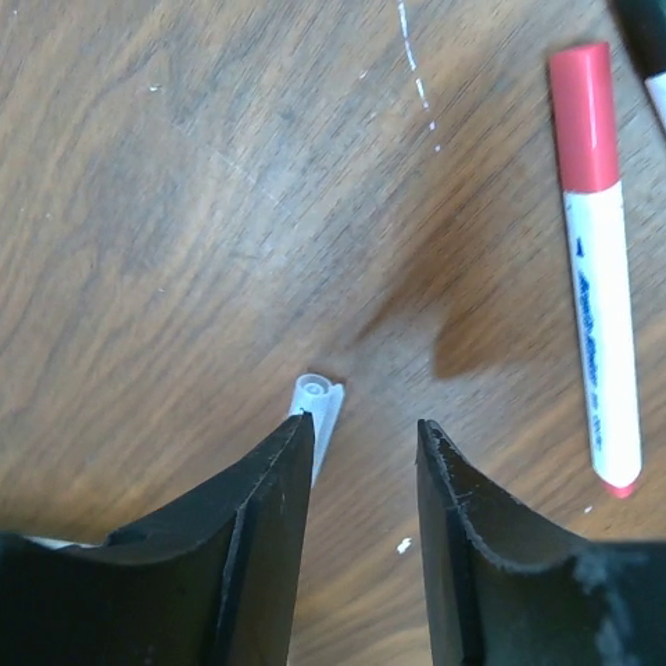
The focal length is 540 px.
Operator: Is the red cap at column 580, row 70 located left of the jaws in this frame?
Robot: No.
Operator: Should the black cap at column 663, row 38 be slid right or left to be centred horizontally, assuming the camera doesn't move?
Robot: Left.
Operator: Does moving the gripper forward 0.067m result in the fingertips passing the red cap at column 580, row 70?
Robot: Yes.
